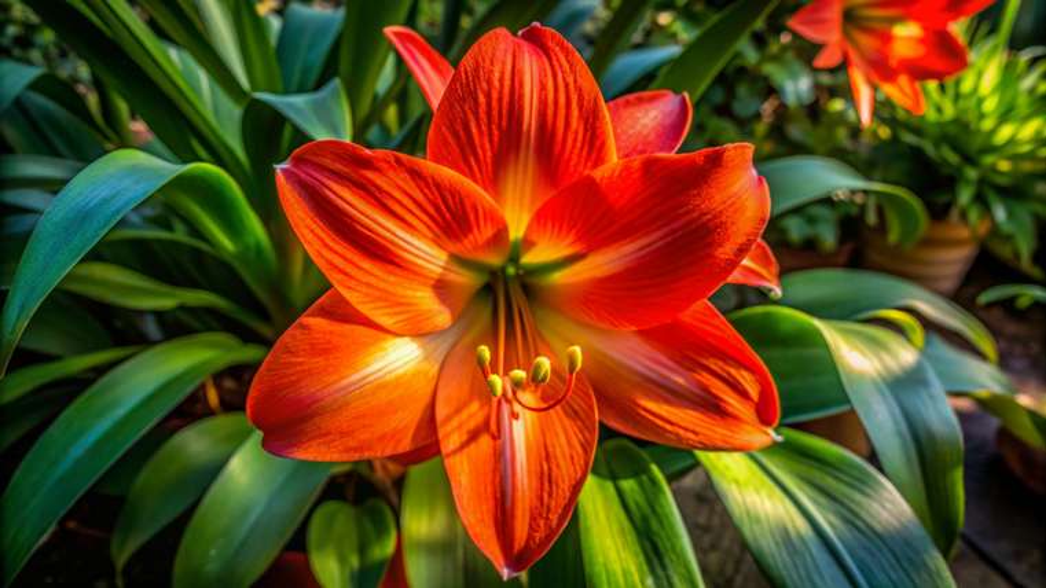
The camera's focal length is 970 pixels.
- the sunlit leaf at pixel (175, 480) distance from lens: 35 cm
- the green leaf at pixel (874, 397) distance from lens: 33 cm
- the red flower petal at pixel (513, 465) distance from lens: 28 cm
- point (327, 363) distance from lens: 27 cm
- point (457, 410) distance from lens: 29 cm
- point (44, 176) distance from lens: 38 cm
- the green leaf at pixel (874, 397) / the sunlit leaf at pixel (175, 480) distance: 25 cm
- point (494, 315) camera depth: 32 cm
